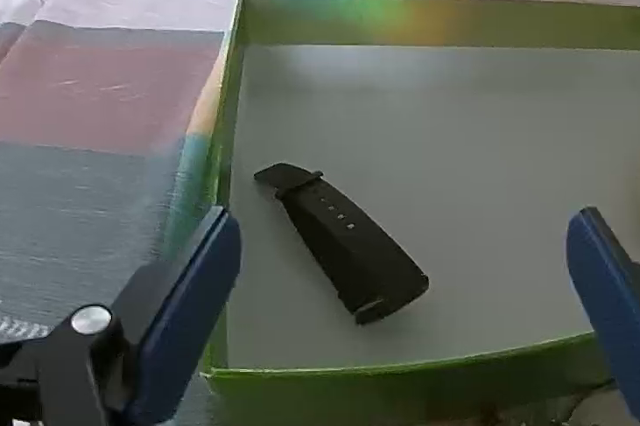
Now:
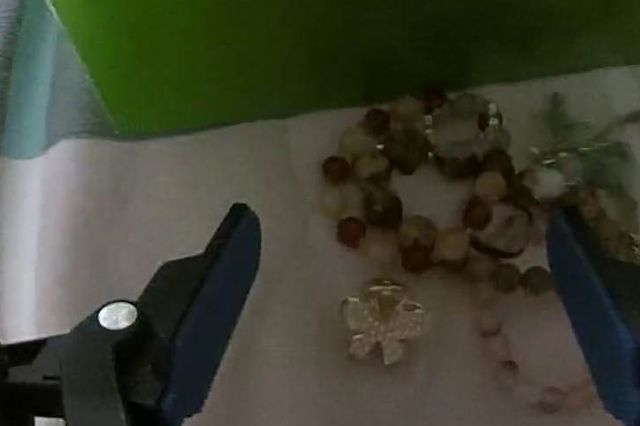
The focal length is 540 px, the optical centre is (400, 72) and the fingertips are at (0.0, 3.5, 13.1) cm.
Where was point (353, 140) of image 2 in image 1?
out of view
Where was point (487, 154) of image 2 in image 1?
out of view
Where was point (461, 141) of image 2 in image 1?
out of view
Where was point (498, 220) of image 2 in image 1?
out of view
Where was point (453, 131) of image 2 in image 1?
out of view
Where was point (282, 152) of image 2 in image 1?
out of view
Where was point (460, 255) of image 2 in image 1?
out of view
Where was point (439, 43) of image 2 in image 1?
[492, 377]
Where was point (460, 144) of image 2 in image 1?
out of view
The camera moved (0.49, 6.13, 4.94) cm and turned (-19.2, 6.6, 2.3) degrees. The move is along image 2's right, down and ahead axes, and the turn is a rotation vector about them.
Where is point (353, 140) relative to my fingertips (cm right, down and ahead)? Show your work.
In image 1: out of view, so can't triangulate
Depth ≈ 15.4 cm
Right of the camera = (x - centre x) × depth / focal length = (353 - 400) × 15.4 / 540 = -1.3 cm
Down from the camera = (y - centre y) × depth / focal length = (140 - 72) × 15.4 / 540 = 1.9 cm
From the fingertips = (right, down, depth) - fingertips = (-1.3, 1.9, 15.4) - (0.0, 3.5, 13.1) = (-1.3, -1.6, 2.3) cm
If I closed now, would that point be between the fingertips? no
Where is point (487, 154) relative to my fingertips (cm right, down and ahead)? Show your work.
In image 1: out of view, so can't triangulate
Depth ≈ 15.2 cm
Right of the camera = (x - centre x) × depth / focal length = (487 - 400) × 15.2 / 540 = 2.4 cm
Down from the camera = (y - centre y) × depth / focal length = (154 - 72) × 15.2 / 540 = 2.3 cm
From the fingertips = (right, down, depth) - fingertips = (2.4, 2.3, 15.2) - (0.0, 3.5, 13.1) = (2.4, -1.2, 2.1) cm
If I closed now, would that point be between the fingertips? no
